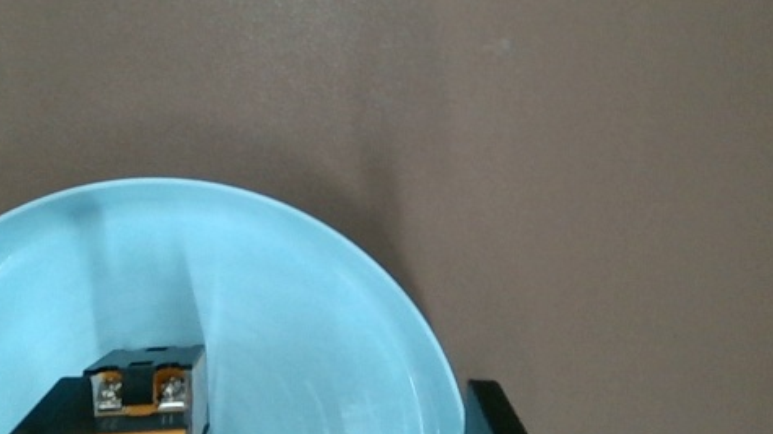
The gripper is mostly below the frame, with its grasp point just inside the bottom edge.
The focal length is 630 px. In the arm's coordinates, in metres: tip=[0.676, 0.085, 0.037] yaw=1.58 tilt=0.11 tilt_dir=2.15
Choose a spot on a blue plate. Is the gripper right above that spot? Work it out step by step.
Blue plate: pixel (337, 413)
Spot straight below the gripper: (277, 368)
Offset right in the image ≈ 0.019 m
Offset up in the image ≈ -0.015 m
Image right, in the arm's axes = (cos(yaw), sin(yaw)) = (cos(1.58), sin(1.58)) = (-0.009, 1.000)
Image up, in the arm's axes = (-sin(yaw), cos(yaw)) = (-1.000, -0.009)
Move = offset right * image right + offset up * image up = 0.019 * (-0.009, 1.000) + (-0.015) * (-1.000, -0.009) = (0.015, 0.019) m
Goal = tip + move = (0.676, 0.085) + (0.015, 0.019) = (0.691, 0.104) m
Length of the move = sqrt(0.015^2 + 0.019^2) = 0.024 m
Lined up (within 0.02 m)? 0.024 >= 0.02, so no
